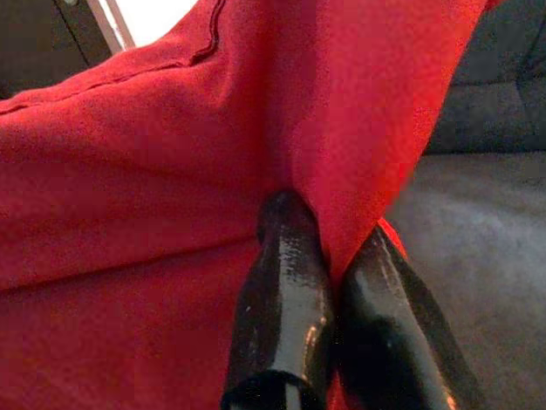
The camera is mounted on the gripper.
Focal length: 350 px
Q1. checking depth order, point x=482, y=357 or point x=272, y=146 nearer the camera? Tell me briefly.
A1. point x=272, y=146

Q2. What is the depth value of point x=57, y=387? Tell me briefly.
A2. It's roughly 11 cm from the lens.

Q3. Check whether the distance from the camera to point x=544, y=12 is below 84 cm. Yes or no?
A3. Yes

